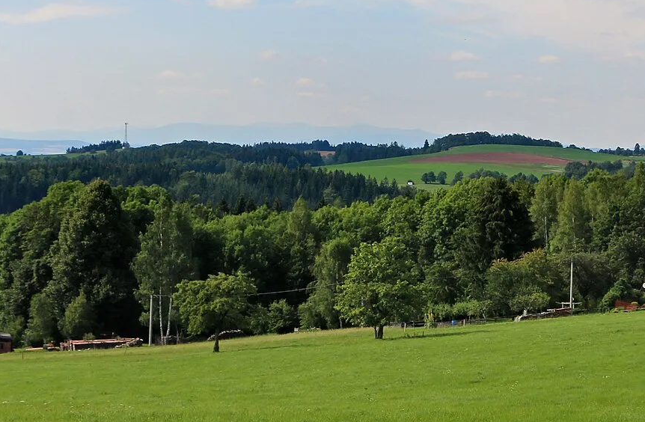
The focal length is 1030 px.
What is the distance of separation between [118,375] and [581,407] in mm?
33367

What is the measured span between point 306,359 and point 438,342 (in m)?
10.6

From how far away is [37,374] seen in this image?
61003 millimetres

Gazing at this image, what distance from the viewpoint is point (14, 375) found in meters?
60.0

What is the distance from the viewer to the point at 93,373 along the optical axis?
2378 inches

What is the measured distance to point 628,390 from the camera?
3705 cm

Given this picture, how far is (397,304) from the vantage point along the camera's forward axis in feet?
261

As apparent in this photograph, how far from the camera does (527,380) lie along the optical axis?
144ft

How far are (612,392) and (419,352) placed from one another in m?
25.1

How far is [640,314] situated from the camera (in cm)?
7802

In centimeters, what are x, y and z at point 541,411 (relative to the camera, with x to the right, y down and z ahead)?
(653, 596, 3069)

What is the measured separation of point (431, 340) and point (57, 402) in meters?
35.7

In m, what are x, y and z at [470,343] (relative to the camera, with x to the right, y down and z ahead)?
(9.30, 8.23, 64.64)

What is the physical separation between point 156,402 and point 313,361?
22.3 metres

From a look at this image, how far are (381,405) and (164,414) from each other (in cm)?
764

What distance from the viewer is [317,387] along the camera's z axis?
149 feet

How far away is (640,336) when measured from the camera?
5820 cm

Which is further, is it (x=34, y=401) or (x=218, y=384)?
(x=218, y=384)

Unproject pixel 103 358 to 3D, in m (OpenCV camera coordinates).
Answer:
(-15.54, 10.49, 75.82)
